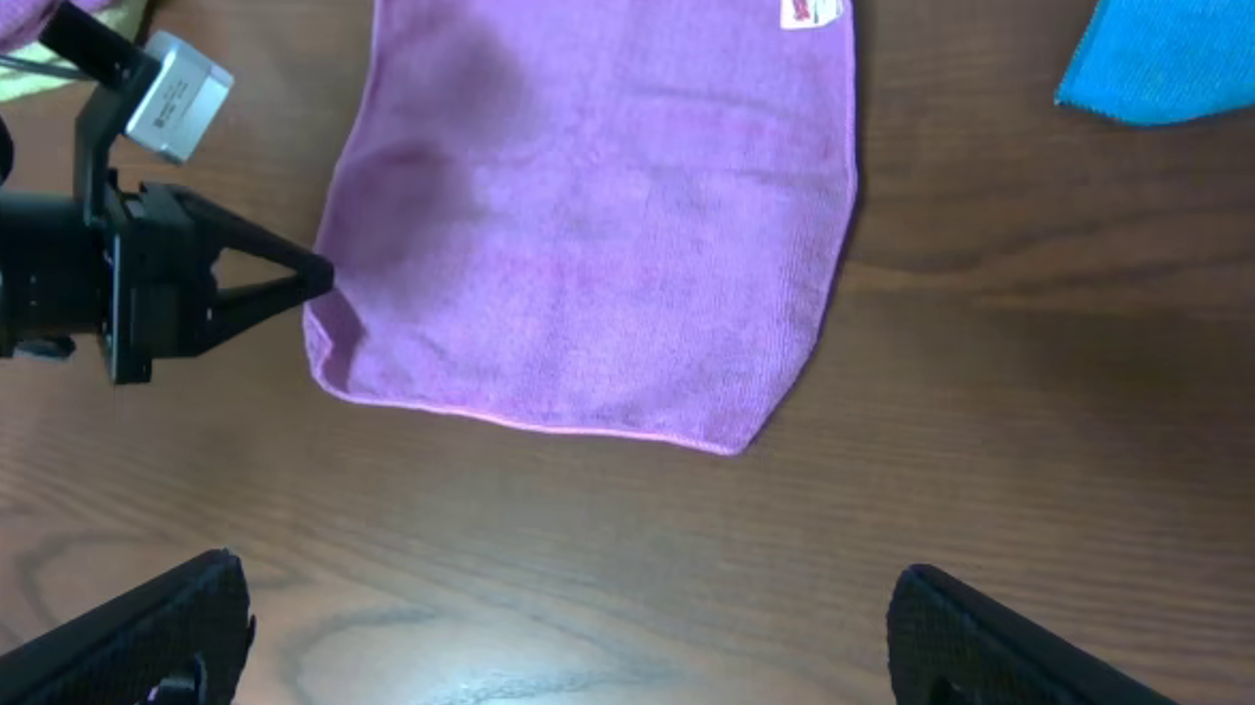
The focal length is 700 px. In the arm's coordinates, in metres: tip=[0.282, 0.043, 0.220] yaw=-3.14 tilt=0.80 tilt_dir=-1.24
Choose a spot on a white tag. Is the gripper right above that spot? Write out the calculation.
White tag: pixel (807, 16)
Spot straight below the gripper: (731, 598)
Gap right in the picture ≈ 0.059 m
Gap up in the picture ≈ 0.290 m
Picture right, in the arm's axes = (cos(yaw), sin(yaw)) = (cos(-3.14), sin(-3.14)) = (-1.000, -0.002)
Picture up, in the arm's axes = (-sin(yaw), cos(yaw)) = (0.002, -1.000)
Move = gap right * picture right + gap up * picture up = 0.059 * (-1.000, -0.002) + 0.290 * (0.002, -1.000) = (-0.058, -0.290) m
Goal = tip + move = (0.282, 0.043) + (-0.058, -0.290) = (0.224, -0.247) m
Distance to move = sqrt((-0.058)^2 + (-0.290)^2) = 0.296 m
Lined up (within 0.02 m)? 0.296 >= 0.02, so no
